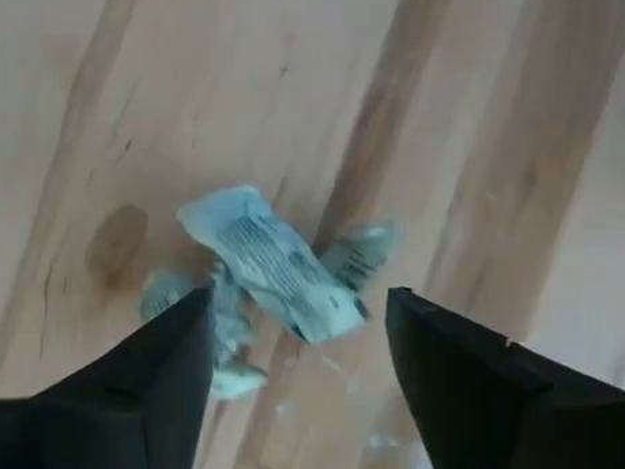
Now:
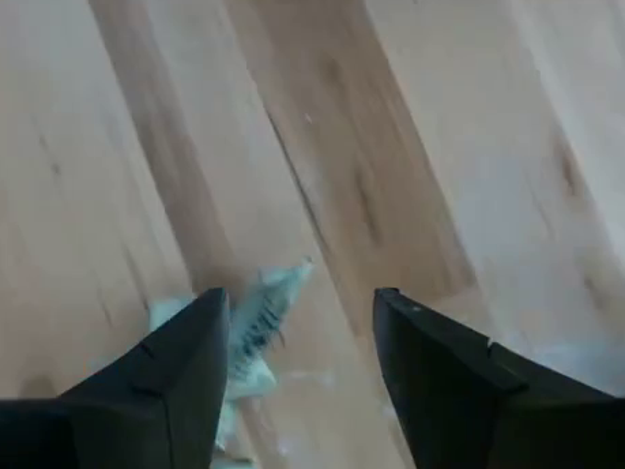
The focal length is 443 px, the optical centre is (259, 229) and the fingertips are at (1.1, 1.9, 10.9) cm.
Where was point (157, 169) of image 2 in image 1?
[362, 127]
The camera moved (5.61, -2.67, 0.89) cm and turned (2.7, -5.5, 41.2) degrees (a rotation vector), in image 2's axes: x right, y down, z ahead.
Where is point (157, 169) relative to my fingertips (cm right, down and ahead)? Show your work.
Same point in image 1: (362, 127)
Lens distortion: small
Without the rotation = (362, 127) rotated by (-2.7, 5.5, -41.2) degrees = (316, 88)
Parallax in x = 316 − 157 = 159 px
Pixels from centre = 316 − 259 = 57 px
Depth = (focal length × move right − pixels from centre × move ahead) / parallax = (443 × 5.61 − 57 × 0.89) / 159 = (2485.23 − 50.73) / 159 = 2434.5 / 159 = 15.3 cm
Right of the camera = (x − centre x) × depth / focal length = (157 − 259) × 15.3 / 443 = -3.5 cm
Down from the camera = (y − centre y) × depth / focal length = (169 − 229) × 15.3 / 443 = -2.1 cm
From the fingertips = (right, down, depth) − fingertips = (-3.5, -2.1, 15.3) − (1.1, 1.9, 10.9) = (-4.6, -4.0, 4.4) cm
Between the fingers? no
